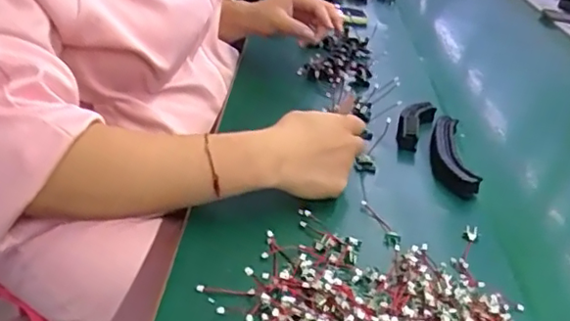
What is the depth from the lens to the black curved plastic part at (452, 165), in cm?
67.8
